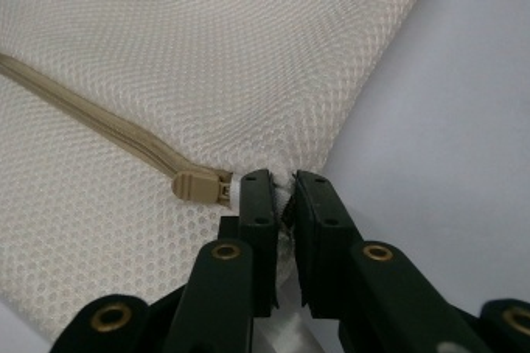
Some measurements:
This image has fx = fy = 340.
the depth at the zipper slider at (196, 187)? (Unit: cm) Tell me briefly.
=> Its depth is about 10.3 cm.
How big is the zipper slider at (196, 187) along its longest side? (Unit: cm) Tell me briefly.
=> It comes to about 1.8 cm.
